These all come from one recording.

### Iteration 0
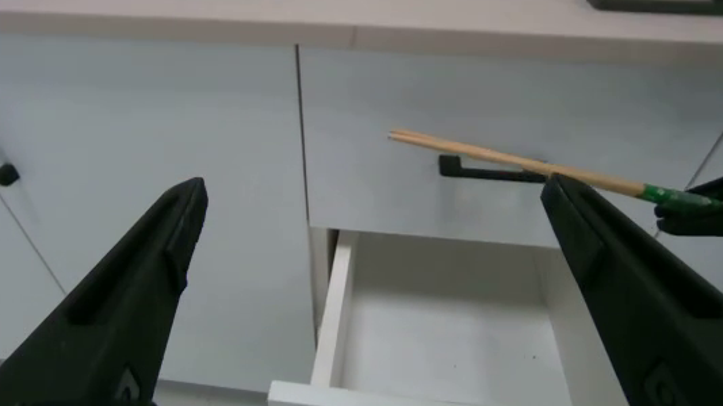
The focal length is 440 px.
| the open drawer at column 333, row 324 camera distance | 45.6 cm |

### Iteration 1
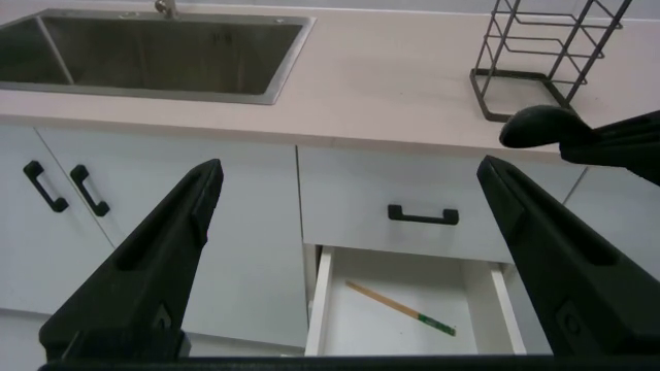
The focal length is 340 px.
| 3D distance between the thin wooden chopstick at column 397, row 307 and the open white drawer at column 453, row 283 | 13.7 cm |
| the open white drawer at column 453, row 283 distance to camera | 72.0 cm |
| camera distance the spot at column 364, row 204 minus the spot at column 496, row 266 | -9.7 cm |
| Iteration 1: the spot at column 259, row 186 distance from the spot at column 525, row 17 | 82.6 cm |
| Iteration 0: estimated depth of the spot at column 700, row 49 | 34.1 cm |
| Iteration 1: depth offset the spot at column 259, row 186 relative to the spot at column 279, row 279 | -15.4 cm |
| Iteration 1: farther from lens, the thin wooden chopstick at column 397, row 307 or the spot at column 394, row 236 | The thin wooden chopstick at column 397, row 307 |
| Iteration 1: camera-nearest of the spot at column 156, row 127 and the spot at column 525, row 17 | The spot at column 156, row 127 |
